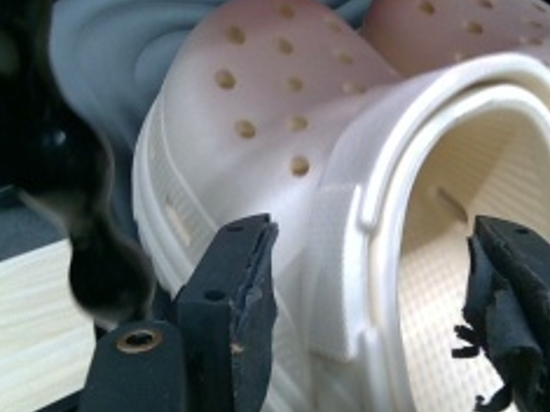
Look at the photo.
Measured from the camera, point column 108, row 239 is 10.0 centimetres away.
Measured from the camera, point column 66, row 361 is 35.7 centimetres away.
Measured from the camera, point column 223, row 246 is 9.2 centimetres away.
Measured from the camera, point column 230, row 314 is 7.3 centimetres away.
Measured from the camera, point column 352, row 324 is 9.1 centimetres away.
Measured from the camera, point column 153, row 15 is 28.3 centimetres away.
